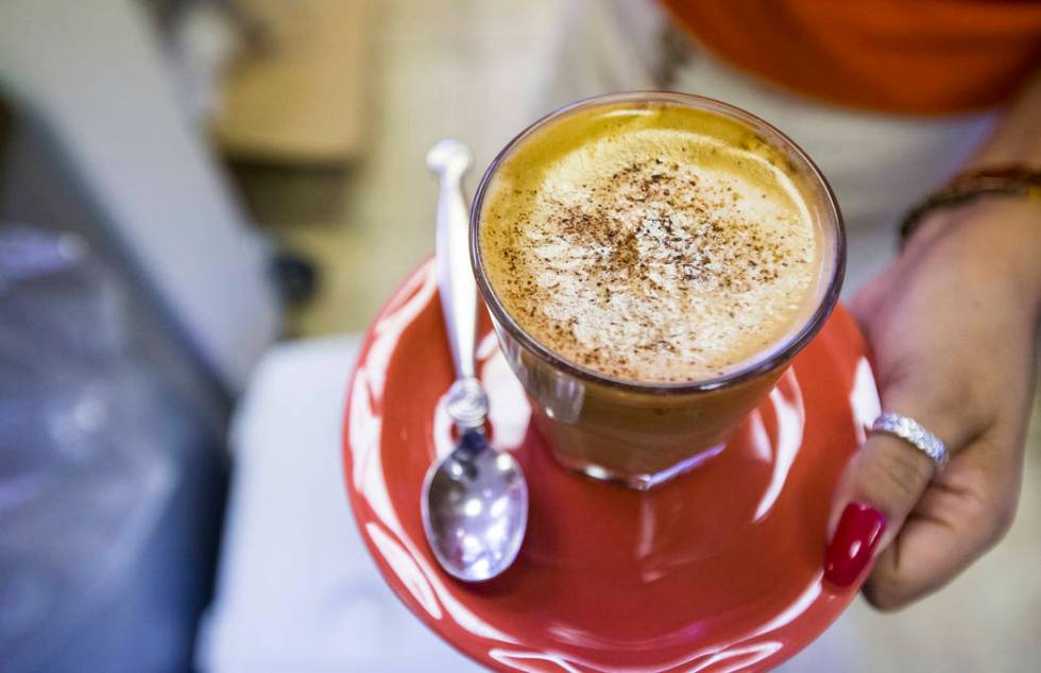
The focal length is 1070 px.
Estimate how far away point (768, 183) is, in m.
0.272
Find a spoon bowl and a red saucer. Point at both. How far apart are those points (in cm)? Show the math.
Spoon bowl: pixel (475, 510), depth ≈ 27.1 cm
Red saucer: pixel (607, 535), depth ≈ 27.9 cm
Offset in the image plane ≈ 3.5 cm
Depth offset = 27.9 − 27.1 = 0.8 cm
Total distance = √(offset in the image plane² + depth offset²) = √(3.5² + 0.8²) = 3.6 cm
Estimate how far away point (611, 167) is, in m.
0.277
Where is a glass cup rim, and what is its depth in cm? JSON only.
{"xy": [635, 384], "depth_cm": 23.3}
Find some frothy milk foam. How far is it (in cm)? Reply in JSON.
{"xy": [649, 241], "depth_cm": 26.1}
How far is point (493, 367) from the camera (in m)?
0.303
